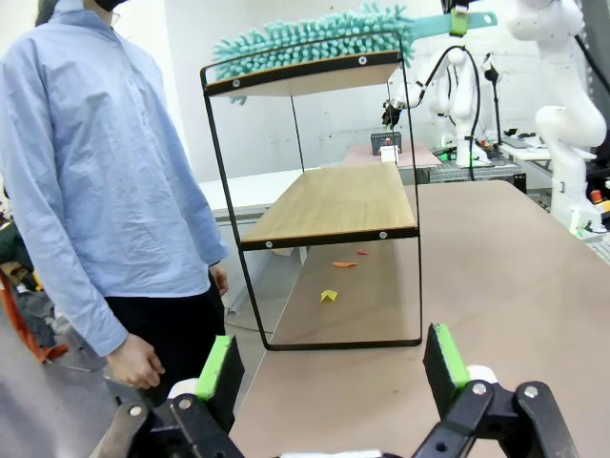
The depth at the surface at (477, 380) is 9.7 cm.
Between the surface at (380, 235) and the surface at (551, 153), the one that comes first in depth is the surface at (380, 235).
The straight-line distance between the surface at (189, 55) and the surface at (551, 153) is 203.2 cm.
Of the surface at (188, 410) and the surface at (335, 240), the more distant from the viewpoint is the surface at (335, 240).
